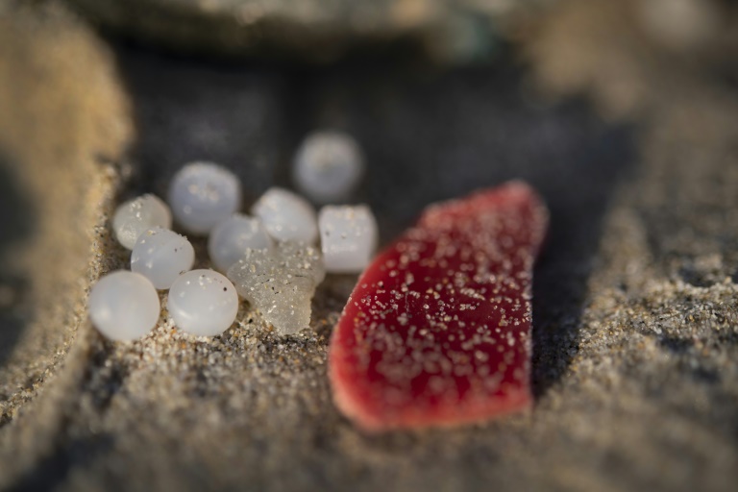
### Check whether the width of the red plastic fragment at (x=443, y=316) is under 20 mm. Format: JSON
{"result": true}

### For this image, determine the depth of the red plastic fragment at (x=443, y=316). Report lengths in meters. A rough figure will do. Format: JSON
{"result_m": 0.05}

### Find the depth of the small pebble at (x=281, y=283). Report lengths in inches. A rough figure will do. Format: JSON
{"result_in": 2}

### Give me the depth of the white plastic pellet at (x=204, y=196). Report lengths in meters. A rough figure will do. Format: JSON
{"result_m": 0.06}

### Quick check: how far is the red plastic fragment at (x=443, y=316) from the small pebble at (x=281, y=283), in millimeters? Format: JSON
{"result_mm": 9}

